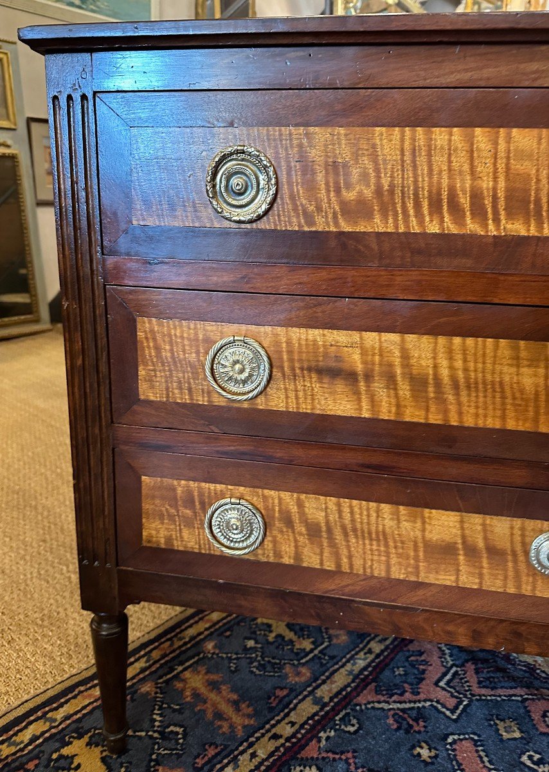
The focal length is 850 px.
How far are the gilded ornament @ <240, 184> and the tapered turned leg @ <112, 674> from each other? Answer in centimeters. Approximately 61.5 cm.
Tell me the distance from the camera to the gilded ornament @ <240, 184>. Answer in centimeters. Approximately 88.0 cm.
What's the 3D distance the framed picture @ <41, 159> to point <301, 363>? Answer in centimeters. Approximately 281.4 cm.
